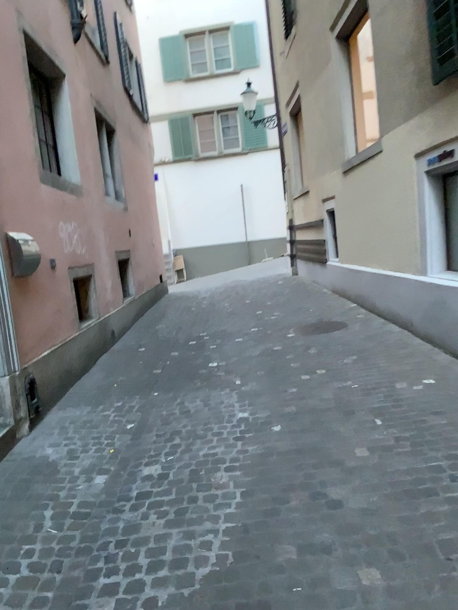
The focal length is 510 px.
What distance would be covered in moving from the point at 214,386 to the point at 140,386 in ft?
2.45

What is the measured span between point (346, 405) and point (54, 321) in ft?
8.60

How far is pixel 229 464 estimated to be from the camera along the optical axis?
9.84ft

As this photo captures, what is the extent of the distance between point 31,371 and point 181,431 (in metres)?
1.23

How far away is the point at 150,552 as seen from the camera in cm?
228

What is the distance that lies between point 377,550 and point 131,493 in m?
1.35

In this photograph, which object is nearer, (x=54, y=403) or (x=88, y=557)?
(x=88, y=557)

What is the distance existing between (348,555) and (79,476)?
1669mm

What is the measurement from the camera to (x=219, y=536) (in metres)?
2.34

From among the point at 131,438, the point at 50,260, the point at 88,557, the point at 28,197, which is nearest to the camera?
the point at 88,557

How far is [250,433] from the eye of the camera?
3.40 metres

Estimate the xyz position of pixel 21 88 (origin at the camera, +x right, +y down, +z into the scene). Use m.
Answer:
(-1.75, -1.78, 4.30)

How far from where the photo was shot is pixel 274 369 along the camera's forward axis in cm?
477

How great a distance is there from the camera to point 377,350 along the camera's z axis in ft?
16.4

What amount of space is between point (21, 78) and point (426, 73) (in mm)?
3441

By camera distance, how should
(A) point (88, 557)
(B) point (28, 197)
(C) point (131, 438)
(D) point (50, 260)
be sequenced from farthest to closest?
(D) point (50, 260) > (B) point (28, 197) > (C) point (131, 438) > (A) point (88, 557)

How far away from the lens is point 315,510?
2443mm

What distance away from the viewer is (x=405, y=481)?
2.57m

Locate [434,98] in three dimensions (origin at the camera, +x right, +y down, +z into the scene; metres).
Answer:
(1.74, -1.70, 4.28)

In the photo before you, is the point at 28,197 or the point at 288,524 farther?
the point at 28,197

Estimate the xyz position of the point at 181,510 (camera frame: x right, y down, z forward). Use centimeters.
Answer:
(-24, 108, 258)

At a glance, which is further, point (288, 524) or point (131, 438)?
point (131, 438)

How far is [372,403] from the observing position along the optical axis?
143 inches
